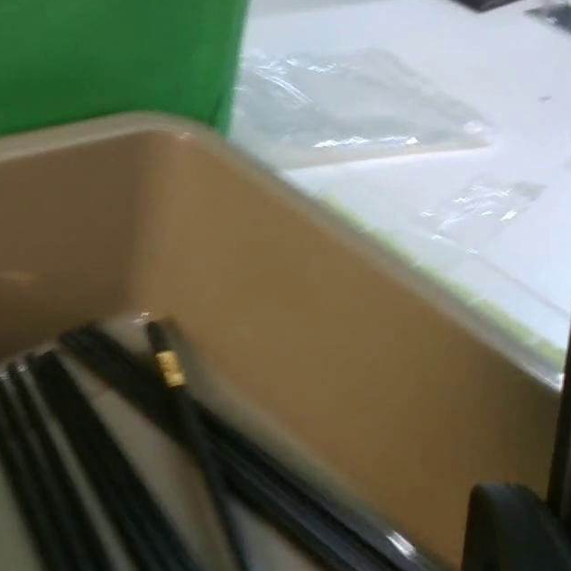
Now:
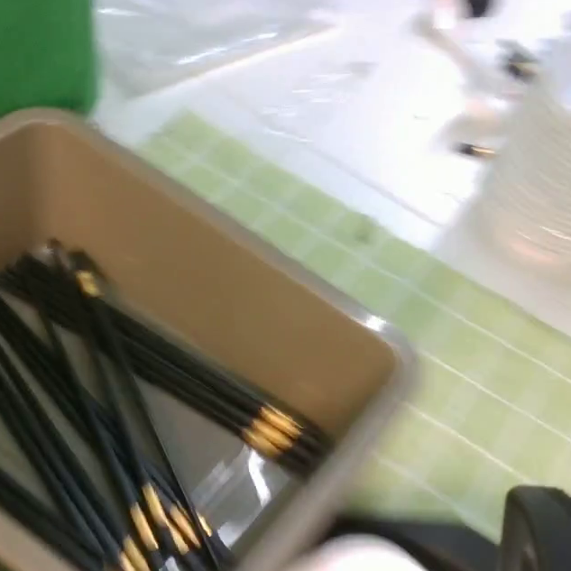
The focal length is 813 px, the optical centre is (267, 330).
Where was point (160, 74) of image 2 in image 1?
[293, 154]
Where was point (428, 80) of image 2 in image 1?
out of view
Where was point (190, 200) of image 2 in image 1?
[381, 254]
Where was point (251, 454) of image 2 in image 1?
out of view
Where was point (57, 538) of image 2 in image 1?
out of view
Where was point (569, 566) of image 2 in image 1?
on the gripper
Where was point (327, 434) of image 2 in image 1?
out of view
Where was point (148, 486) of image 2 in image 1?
out of view
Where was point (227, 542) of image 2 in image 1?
out of view
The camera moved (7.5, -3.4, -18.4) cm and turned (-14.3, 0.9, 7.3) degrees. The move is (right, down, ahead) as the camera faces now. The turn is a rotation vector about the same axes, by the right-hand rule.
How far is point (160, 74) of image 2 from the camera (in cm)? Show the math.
Same point in image 1: (293, 154)
Lens distortion: small
Corrected for the turn = (293, 154) rotated by (14.3, -0.9, -7.3) degrees = (244, -76)
Parallax in y = -76 − 74 = -150 px
Pixels from centre = -76 − 330 = -406 px
Depth = (focal length × move down − pixels from centre × move ahead) / parallax = (813 × (-3.4) − (-406) × (-18.4)) / (-150) = (-2764.2 − 7470.4) / (-150) = -10234.6 / (-150) = 68.2 cm
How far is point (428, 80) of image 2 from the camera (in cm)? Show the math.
Same point in image 1: out of view, so can't triangulate
Depth ≈ 74.9 cm
